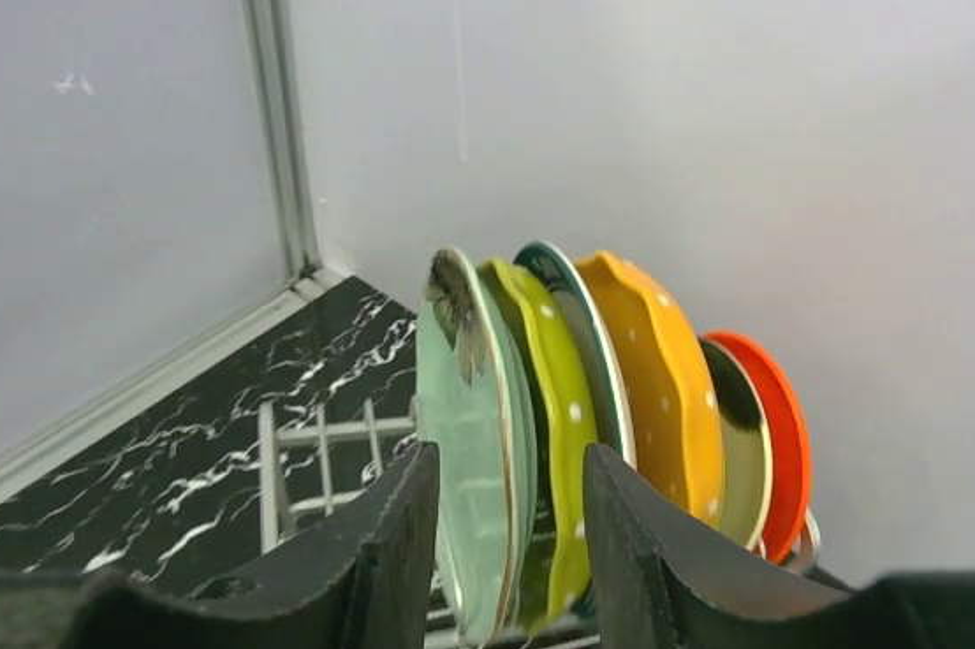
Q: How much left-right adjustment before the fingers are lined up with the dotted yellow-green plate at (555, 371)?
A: right 1.8 centimetres
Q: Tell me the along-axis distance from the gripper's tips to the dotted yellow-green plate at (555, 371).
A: 10.2 centimetres
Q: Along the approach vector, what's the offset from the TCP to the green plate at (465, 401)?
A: 14.8 centimetres
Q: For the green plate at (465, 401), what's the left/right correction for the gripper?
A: left 2.6 centimetres
